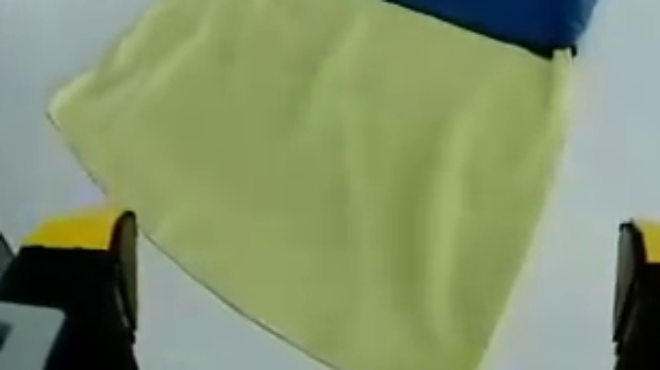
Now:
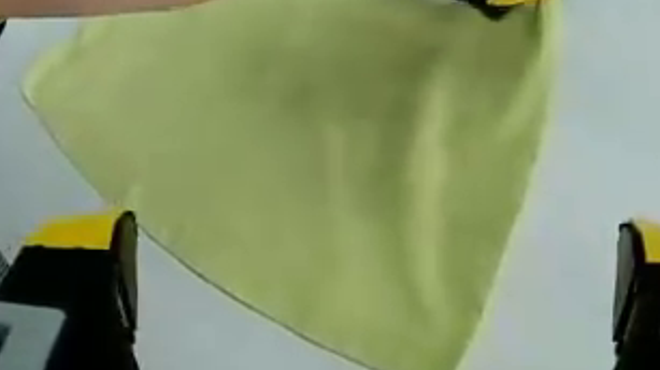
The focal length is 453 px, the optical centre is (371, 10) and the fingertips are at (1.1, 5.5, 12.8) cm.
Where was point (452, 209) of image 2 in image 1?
[463, 245]
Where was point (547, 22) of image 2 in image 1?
[558, 87]
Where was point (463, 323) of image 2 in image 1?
[470, 351]
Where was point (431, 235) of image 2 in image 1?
[442, 268]
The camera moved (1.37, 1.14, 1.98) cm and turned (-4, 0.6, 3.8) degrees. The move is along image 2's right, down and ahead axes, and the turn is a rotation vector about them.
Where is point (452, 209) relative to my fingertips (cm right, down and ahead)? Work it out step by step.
Match in image 1: (463, 245)
Lens distortion: too large to triangulate
Estimated depth ≈ 20.1 cm
Right of the camera ≈ 3.9 cm
Down from the camera ≈ 9.6 cm
Offset = (right, down, depth) - fingertips = (3.9, 9.6, 20.1) - (1.1, 5.5, 12.8) = (2.8, 4.1, 7.3) cm
Is that point where the fingertips would close? no
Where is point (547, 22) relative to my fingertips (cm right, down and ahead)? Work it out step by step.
Match in image 1: (558, 87)
Lens distortion: too large to triangulate
Estimated depth ≈ 25.8 cm
Right of the camera ≈ 10.6 cm
Down from the camera ≈ 0.7 cm
Offset = (right, down, depth) - fingertips = (10.6, 0.7, 25.8) - (1.1, 5.5, 12.8) = (9.5, -4.8, 13.0) cm
Is that point where the fingertips would close? no
